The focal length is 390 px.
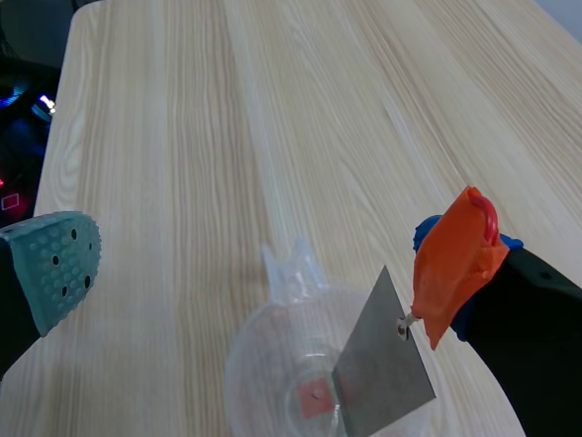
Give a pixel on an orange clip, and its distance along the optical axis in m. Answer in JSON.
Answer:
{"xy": [454, 266], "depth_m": 0.092}

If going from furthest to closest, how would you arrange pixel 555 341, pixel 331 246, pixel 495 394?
pixel 331 246 → pixel 495 394 → pixel 555 341

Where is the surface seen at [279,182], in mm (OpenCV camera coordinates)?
(-10, -32, 344)

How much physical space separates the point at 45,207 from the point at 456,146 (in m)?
0.377

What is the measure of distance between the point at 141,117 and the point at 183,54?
10.7 cm

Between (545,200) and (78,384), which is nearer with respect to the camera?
(78,384)

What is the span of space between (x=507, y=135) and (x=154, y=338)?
0.355m

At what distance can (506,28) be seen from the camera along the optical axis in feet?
1.502

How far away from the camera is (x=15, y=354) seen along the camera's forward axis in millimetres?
84

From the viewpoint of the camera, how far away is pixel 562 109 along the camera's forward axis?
379mm

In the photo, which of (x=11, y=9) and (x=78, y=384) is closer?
(x=78, y=384)

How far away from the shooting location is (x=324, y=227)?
31.6 centimetres

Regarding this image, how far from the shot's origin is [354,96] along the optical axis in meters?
0.402

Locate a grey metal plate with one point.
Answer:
(386, 371)

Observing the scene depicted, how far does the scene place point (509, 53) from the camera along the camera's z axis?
432mm

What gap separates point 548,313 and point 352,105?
1.146 feet

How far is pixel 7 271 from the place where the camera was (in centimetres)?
7.9

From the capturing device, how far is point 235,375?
256mm

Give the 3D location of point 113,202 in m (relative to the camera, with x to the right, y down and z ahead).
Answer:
(-0.157, -0.014, 0.340)
